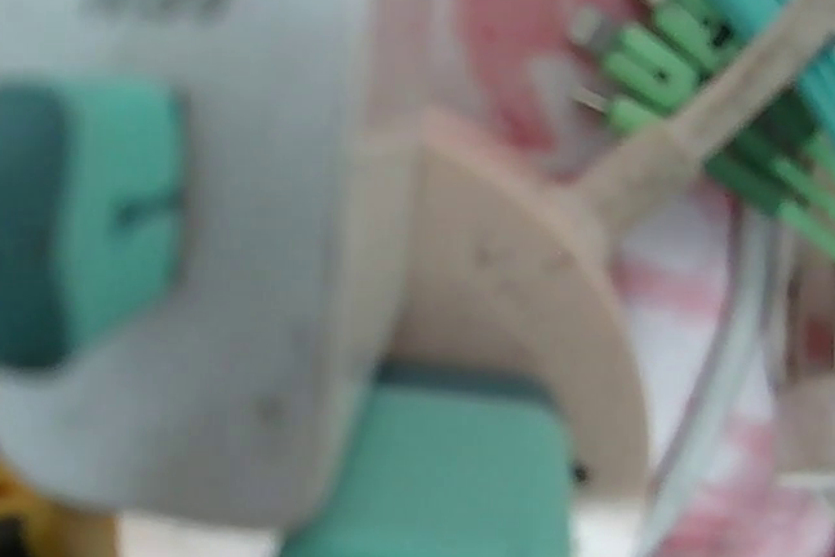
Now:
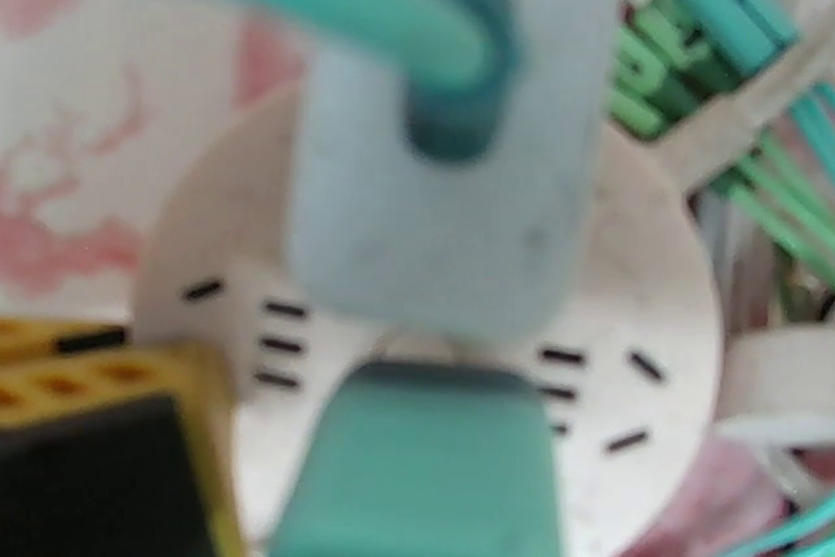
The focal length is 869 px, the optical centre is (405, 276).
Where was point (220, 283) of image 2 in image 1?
moved
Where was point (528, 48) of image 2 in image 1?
moved
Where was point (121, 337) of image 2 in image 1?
moved
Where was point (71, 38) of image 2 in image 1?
hidden
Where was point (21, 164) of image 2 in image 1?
out of view
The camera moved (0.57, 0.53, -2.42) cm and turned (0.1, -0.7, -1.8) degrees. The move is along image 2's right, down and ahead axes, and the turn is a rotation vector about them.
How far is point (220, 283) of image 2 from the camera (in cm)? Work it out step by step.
Same point in image 1: it moved, so can't triangulate
Depth ≈ 13.9 cm
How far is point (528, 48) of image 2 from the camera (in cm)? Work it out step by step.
Same point in image 1: it moved, so can't triangulate
Depth ≈ 9.2 cm
